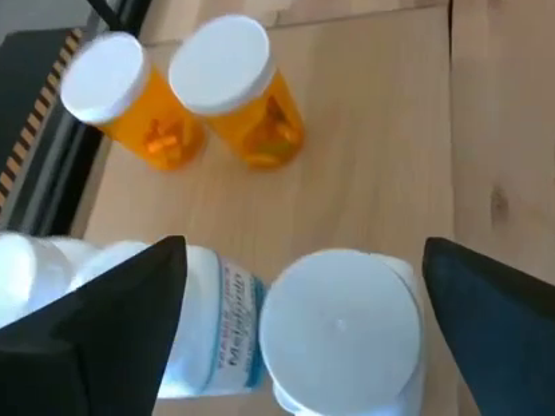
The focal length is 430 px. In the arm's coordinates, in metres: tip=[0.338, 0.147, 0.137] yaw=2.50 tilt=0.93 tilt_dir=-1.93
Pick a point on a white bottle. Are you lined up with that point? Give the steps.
White bottle: pixel (344, 328)
Spot straight below the gripper: (310, 258)
Error right in the picture ≈ 0.006 m
Error up in the picture ≈ -0.018 m
Picture right, in the arm's axes = (cos(yaw), sin(yaw)) = (cos(2.50), sin(2.50)) = (-0.801, 0.598)
Picture up, in the arm's axes = (-sin(yaw), cos(yaw)) = (-0.598, -0.801)
Move = error right × picture right + error up × picture up = 0.006 × (-0.801, 0.598) + (-0.018) × (-0.598, -0.801) = (0.006, 0.018) m
Goal = tip + move = (0.338, 0.147) + (0.006, 0.018) = (0.344, 0.165) m
Length of the move = √(0.006² + 0.018²) = 0.019 m
Lined up (within 0.02 m)? 0.019 < 0.02, so yes
